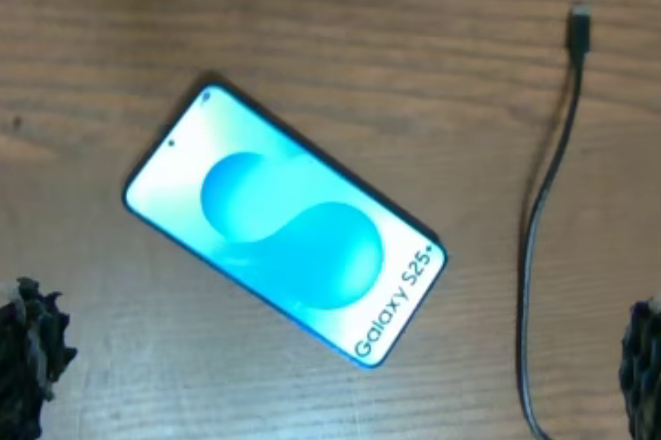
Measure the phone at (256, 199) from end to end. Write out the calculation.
Physical size ≈ 15.7 cm
Edges: (163, 136), (417, 307)
Size in the image = sqrt((417 - 163)^2 + (307 - 136)^2) = 306 px
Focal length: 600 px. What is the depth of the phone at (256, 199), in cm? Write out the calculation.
Depth = focal length * physical size / size in the image = 600 * 15.7 / 306 = 30.8 cm
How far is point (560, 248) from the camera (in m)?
0.34
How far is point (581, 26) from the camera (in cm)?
35.1
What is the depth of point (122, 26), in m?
0.29
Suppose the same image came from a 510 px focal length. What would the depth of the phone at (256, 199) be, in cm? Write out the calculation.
Depth = focal length * physical size / size in the image = 510 * 15.7 / 306 = 26.2 cm
